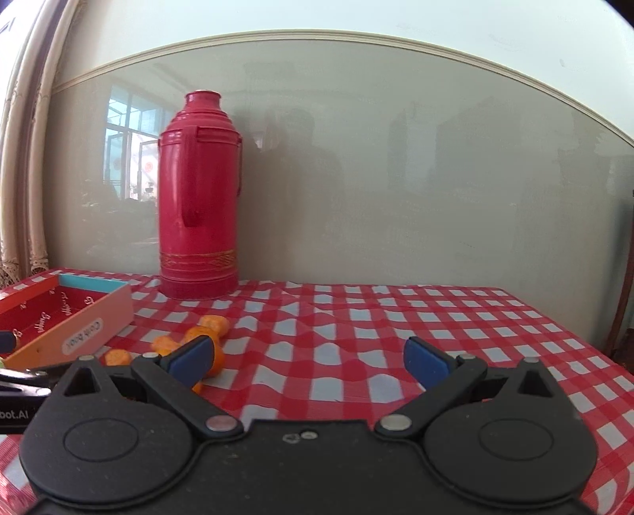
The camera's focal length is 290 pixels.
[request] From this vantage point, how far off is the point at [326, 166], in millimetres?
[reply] 558
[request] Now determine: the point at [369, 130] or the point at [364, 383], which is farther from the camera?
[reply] point at [369, 130]
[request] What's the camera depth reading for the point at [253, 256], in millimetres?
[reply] 600
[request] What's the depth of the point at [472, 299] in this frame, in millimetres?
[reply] 504
